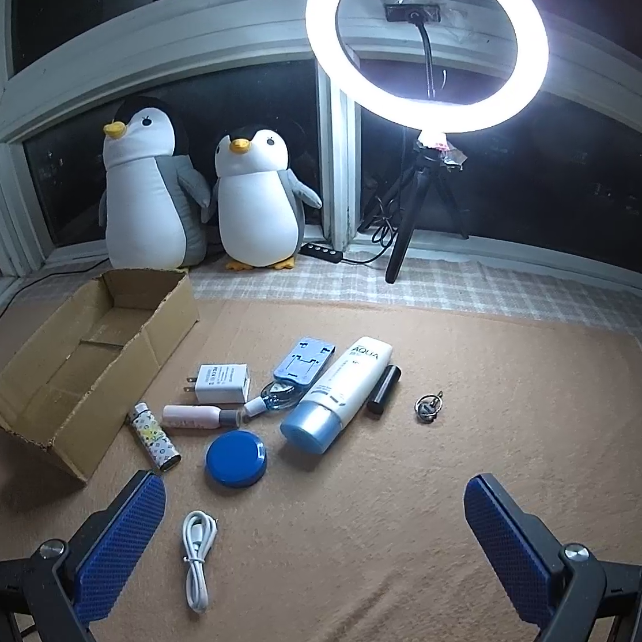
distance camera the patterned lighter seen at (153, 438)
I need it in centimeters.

Its depth is about 29.4 cm.

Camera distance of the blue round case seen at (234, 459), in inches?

10.9 in, roughly.

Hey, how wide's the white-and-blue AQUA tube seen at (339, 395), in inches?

Maybe 1.8 in.

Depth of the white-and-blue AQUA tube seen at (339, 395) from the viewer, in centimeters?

Somewhere near 29.9 cm.

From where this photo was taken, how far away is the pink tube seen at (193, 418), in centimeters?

Roughly 30.3 cm from the viewpoint.

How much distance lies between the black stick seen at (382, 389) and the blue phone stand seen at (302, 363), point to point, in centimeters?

My estimate is 8.1 cm.

